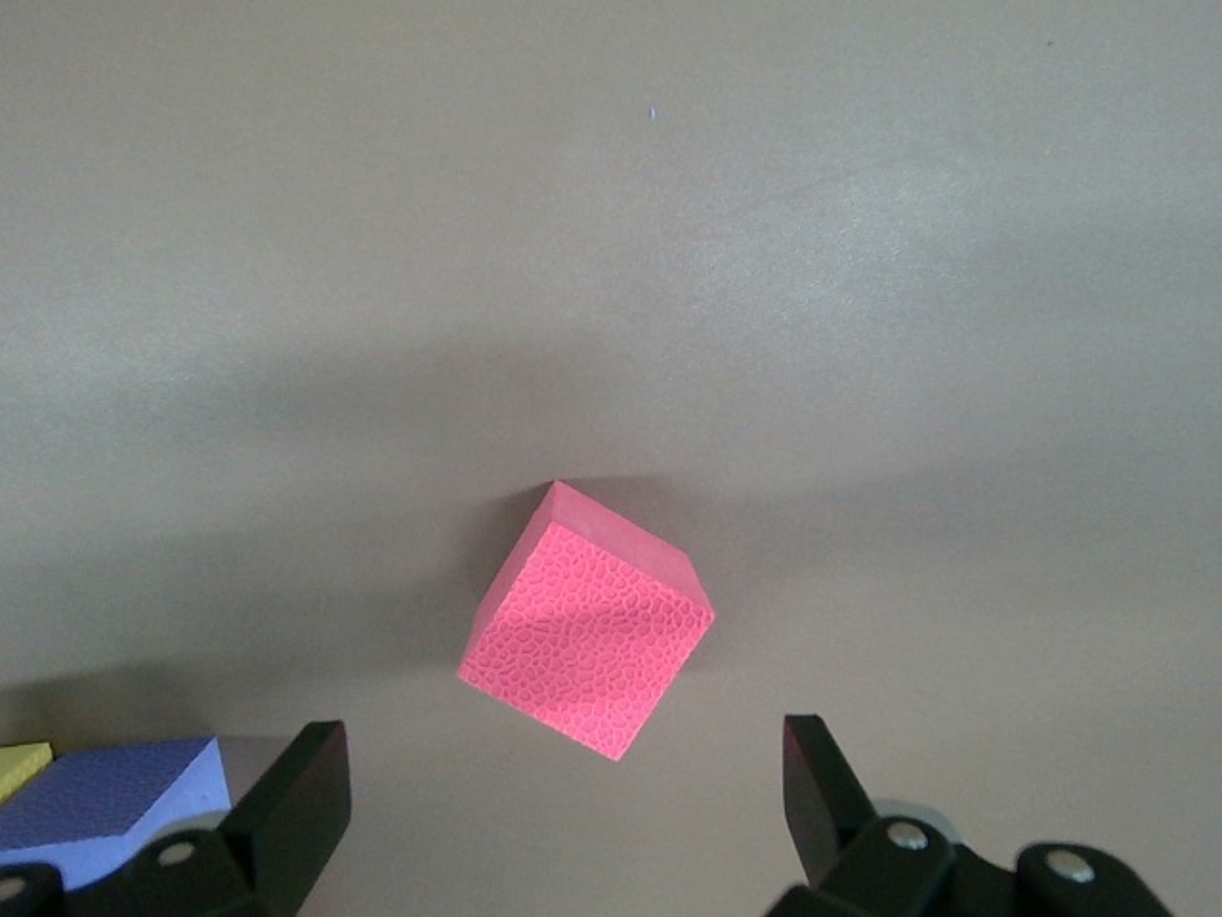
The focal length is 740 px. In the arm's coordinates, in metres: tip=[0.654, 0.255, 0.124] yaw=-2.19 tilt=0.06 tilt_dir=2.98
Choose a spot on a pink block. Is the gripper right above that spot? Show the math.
Pink block: pixel (596, 610)
Where the gripper would land: (573, 618)
Gap right in the image ≈ 0.007 m
Gap up in the image ≈ 0.002 m
Image right, in the arm's axes = (cos(yaw), sin(yaw)) = (cos(-2.19), sin(-2.19)) = (-0.580, -0.814)
Image up, in the arm's axes = (-sin(yaw), cos(yaw)) = (0.814, -0.580)
Move = gap right × image right + gap up × image up = 0.007 × (-0.580, -0.814) + 0.002 × (0.814, -0.580) = (-0.002, -0.007) m
Goal = tip + move = (0.654, 0.255) + (-0.002, -0.007) = (0.652, 0.248) m
Distance to move = √((-0.002)² + (-0.007)²) = 0.007 m
Lined up (within 0.02 m)? 0.007 < 0.02, so yes
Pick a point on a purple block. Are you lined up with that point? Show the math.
Purple block: pixel (96, 807)
Where the gripper would land: (573, 618)
Gap right in the image ≈ -0.169 m
Gap up in the image ≈ -0.074 m
Image right, in the arm's axes = (cos(yaw), sin(yaw)) = (cos(-2.19), sin(-2.19)) = (-0.580, -0.814)
Image up, in the arm's axes = (-sin(yaw), cos(yaw)) = (0.814, -0.580)
Move = gap right × image right + gap up × image up = -0.169 × (-0.580, -0.814) + (-0.074) × (0.814, -0.580) = (0.038, 0.180) m
Goal = tip + move = (0.654, 0.255) + (0.038, 0.180) = (0.692, 0.435) m
Distance to move = √(0.038² + 0.180²) = 0.184 m
Lined up (within 0.02 m)? 0.184 ≥ 0.02, so no
